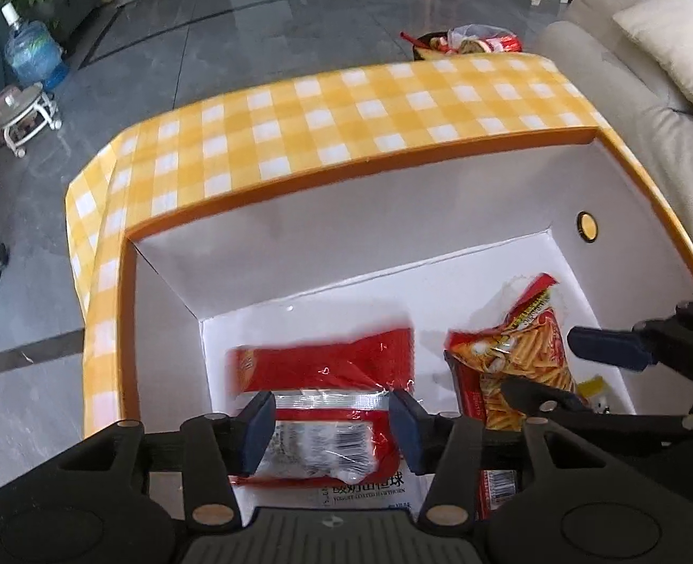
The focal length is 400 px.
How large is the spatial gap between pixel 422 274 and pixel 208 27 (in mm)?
1832

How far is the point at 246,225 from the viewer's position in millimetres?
210

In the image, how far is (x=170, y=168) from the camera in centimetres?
37.7

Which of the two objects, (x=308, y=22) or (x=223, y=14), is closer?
(x=308, y=22)

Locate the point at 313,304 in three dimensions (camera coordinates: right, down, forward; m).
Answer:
(-0.023, 0.016, 0.283)

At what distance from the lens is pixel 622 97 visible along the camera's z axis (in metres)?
0.491

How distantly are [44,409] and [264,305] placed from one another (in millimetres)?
752

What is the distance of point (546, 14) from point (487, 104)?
1.815m

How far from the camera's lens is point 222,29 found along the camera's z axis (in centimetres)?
146.4

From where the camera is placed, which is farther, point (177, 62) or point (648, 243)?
point (177, 62)

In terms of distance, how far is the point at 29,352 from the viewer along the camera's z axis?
727mm

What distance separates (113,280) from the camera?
176 millimetres

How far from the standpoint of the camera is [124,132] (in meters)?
0.429

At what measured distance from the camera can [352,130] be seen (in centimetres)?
38.2

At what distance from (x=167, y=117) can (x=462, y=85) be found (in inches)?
14.01

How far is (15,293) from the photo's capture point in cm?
81.9

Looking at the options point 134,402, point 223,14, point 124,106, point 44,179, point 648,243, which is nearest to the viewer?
point 134,402

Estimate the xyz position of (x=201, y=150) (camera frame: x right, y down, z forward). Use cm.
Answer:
(-15.1, -14.0, 38.5)

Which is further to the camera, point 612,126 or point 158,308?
point 612,126

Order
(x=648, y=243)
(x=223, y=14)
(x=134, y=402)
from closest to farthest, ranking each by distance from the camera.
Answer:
1. (x=134, y=402)
2. (x=648, y=243)
3. (x=223, y=14)

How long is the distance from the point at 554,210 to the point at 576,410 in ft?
0.637

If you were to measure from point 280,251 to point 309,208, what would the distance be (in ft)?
0.130

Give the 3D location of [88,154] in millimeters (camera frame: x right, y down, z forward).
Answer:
(-855, -443, 1086)
